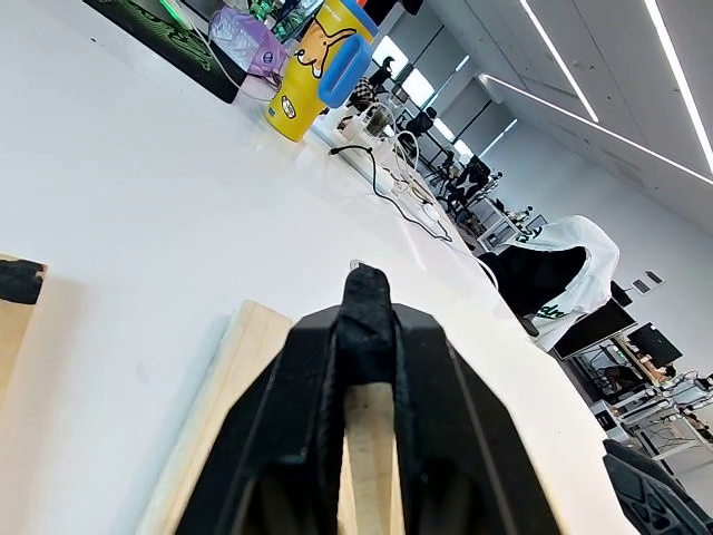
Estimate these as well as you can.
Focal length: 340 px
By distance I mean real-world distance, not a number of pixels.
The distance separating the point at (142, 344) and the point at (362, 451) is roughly 14.1 cm.
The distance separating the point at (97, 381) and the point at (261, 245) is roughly 17.5 cm.
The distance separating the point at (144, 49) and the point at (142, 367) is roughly 43.9 cm.
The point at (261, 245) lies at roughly 30.0 cm from the camera.
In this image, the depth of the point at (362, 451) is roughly 8.4 cm.
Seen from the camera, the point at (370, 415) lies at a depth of 8.1 cm.
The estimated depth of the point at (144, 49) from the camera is 40.6 cm.
